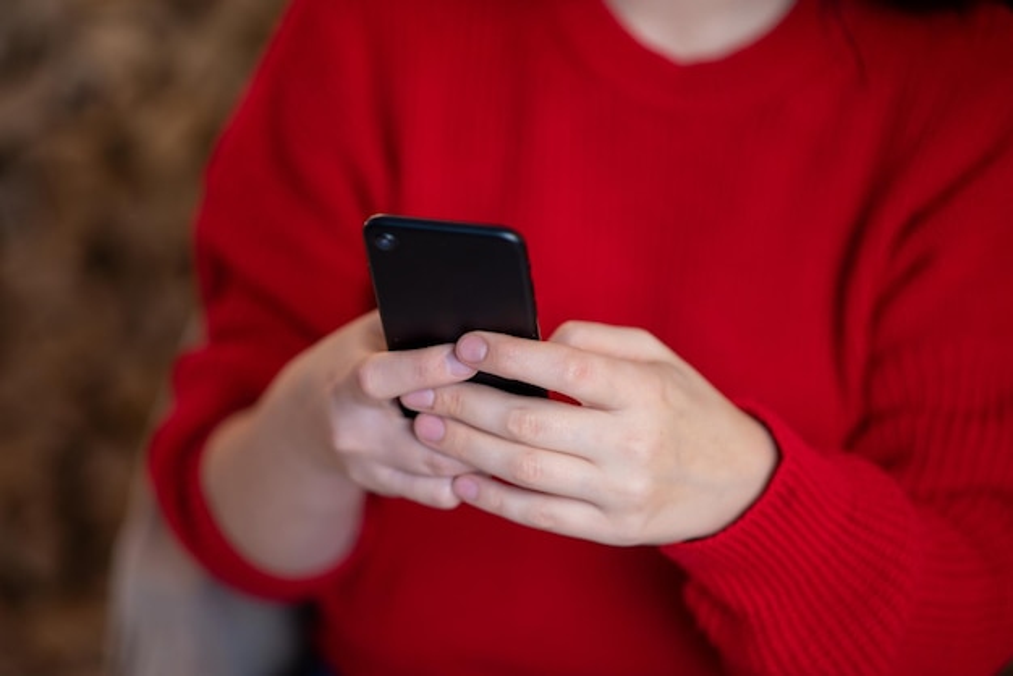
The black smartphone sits 28.5 inches from the camera.
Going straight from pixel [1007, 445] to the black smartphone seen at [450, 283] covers 11.5 inches.
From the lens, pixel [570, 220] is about 35.0 inches away.
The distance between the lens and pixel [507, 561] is 35.5 inches.
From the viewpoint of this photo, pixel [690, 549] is 31.3 inches away.
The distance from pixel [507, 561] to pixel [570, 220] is 7.2 inches.
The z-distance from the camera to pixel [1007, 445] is 32.4 inches.
